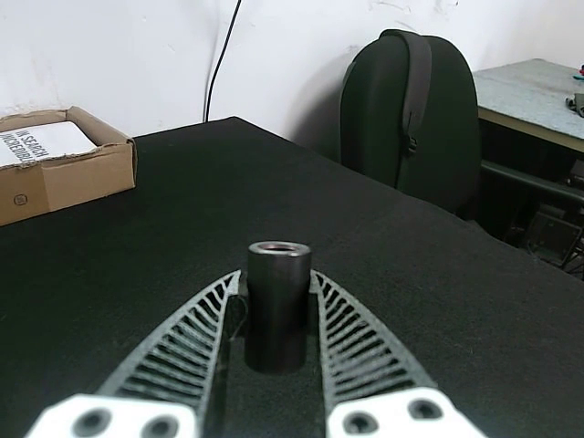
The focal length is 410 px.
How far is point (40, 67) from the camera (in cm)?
42.6
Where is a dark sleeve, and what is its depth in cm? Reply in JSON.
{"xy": [276, 316], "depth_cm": 12.6}
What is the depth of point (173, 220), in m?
0.390
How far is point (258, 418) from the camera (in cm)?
23.1
